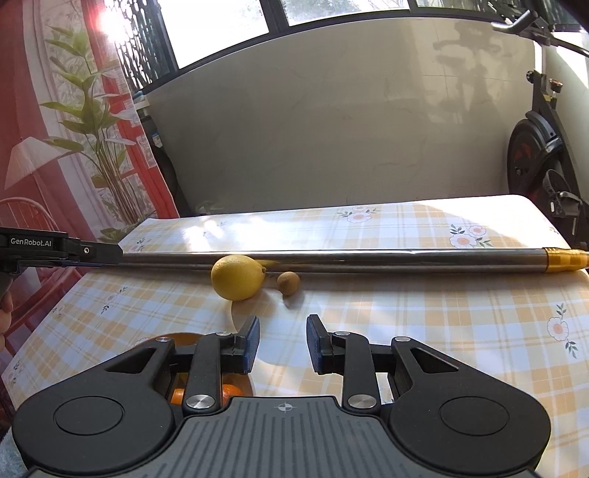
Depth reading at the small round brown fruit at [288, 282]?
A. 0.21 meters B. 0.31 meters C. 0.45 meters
B
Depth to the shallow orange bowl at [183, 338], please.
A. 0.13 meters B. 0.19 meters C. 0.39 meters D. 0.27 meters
D
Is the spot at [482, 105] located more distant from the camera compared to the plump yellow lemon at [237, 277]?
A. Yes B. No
A
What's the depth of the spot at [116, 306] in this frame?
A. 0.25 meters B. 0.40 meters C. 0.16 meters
B
